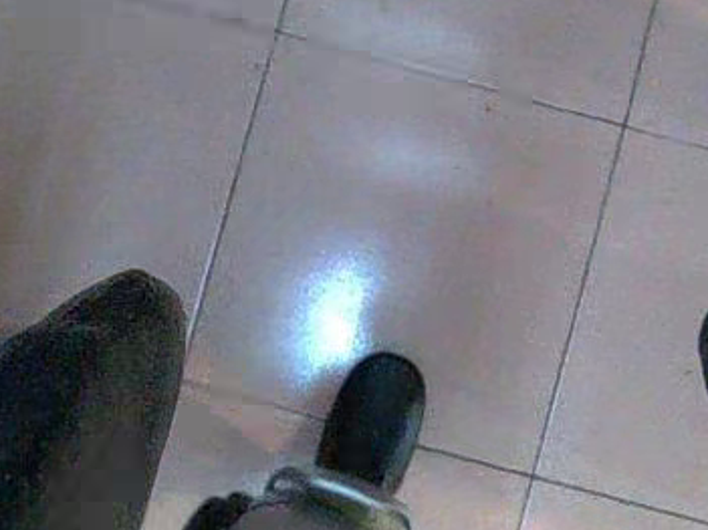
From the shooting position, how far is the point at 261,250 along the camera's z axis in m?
0.663

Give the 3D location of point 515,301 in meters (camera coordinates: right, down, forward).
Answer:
(0.133, 0.029, 0.656)

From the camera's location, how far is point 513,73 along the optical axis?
65.6 centimetres

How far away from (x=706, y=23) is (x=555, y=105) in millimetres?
143

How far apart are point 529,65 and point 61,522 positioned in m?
0.639

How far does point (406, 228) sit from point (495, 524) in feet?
0.832

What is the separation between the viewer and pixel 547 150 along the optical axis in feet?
2.144

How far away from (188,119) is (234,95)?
1.68 inches

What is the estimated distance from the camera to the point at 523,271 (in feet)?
2.149

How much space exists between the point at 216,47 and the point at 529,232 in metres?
0.296

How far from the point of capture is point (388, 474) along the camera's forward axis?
63.2 centimetres

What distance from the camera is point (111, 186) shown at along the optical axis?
659 millimetres

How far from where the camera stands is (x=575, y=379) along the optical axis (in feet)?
2.142

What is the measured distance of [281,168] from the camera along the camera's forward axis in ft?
2.157

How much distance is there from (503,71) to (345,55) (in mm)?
129

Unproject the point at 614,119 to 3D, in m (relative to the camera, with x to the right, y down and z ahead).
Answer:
(0.213, -0.119, 0.653)

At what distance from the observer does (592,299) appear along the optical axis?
65.5 cm

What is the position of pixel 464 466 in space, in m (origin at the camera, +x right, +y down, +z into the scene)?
(0.092, 0.165, 0.661)
